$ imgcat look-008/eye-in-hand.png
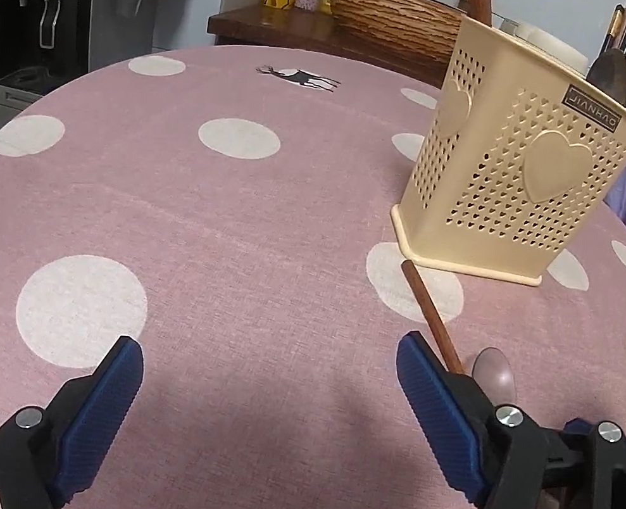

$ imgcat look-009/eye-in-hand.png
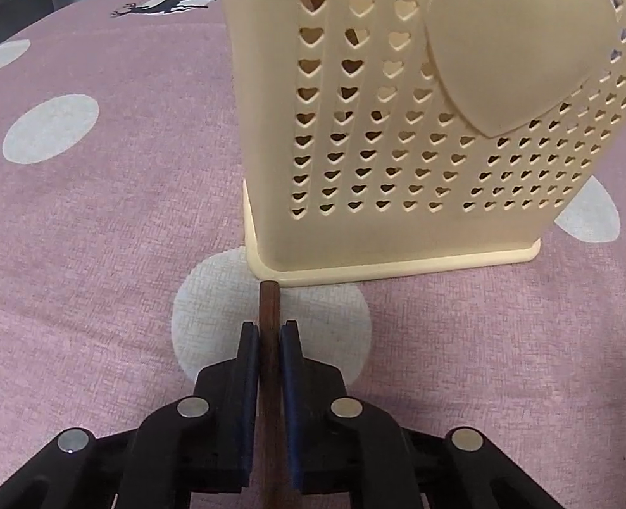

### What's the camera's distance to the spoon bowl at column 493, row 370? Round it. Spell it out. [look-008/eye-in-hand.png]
seven inches

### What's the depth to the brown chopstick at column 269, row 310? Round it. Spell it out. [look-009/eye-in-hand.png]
five inches

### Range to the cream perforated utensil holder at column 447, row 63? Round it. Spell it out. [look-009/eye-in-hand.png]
three inches

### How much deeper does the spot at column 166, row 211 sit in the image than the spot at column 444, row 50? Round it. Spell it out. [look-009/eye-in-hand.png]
four inches

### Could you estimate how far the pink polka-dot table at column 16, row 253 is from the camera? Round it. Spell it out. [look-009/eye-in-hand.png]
five inches

